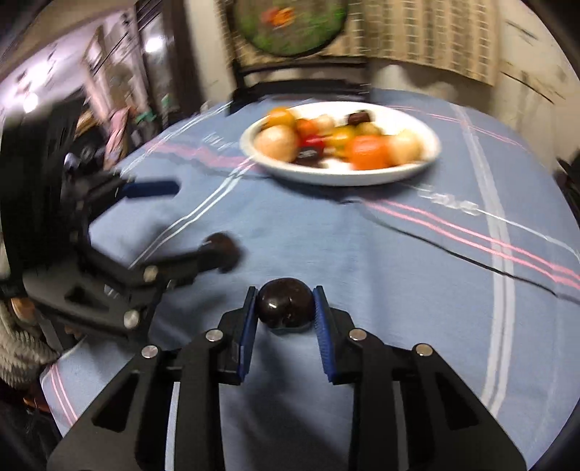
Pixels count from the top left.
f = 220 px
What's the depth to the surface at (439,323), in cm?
about 11.1cm
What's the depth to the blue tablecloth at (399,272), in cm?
about 14.3cm
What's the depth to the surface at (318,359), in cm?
about 11.3cm
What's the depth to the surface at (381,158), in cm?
about 19.1cm
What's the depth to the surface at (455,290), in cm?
about 12.3cm
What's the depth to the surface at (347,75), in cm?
about 87.8cm
